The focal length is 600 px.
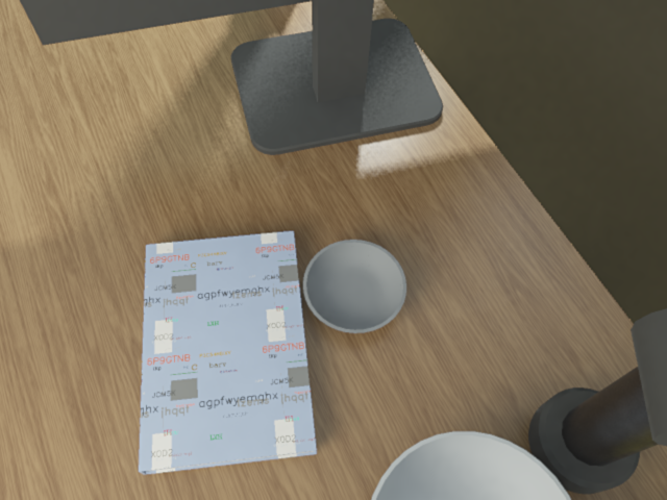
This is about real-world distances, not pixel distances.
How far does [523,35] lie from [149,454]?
886mm

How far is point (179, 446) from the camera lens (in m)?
0.481

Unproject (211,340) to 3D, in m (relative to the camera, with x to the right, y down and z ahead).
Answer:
(-0.108, 0.079, 0.525)

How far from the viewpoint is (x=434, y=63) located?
52.03 inches

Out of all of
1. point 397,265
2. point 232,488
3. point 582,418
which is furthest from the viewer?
point 397,265

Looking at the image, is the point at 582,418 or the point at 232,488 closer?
the point at 582,418

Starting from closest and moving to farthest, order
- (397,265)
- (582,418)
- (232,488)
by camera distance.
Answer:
1. (582,418)
2. (232,488)
3. (397,265)

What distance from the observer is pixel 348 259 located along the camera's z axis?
0.577 meters

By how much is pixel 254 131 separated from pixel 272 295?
199 mm

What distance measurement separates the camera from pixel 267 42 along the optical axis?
2.340 ft

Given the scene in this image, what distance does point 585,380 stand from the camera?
20.97 inches

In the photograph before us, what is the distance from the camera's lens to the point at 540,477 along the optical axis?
17.70 inches

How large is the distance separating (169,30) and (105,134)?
0.171m

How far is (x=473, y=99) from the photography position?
48.48 inches

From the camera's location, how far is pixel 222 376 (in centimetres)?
51.0

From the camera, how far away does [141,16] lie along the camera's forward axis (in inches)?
21.51

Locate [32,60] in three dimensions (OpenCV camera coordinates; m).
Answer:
(-0.357, -0.224, 0.704)

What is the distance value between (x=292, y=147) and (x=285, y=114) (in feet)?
0.152

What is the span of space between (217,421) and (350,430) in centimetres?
11.2

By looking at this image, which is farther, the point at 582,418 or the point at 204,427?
the point at 204,427

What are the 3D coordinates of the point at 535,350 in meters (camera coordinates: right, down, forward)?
(0.183, 0.091, 0.545)

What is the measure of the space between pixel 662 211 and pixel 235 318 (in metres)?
0.678
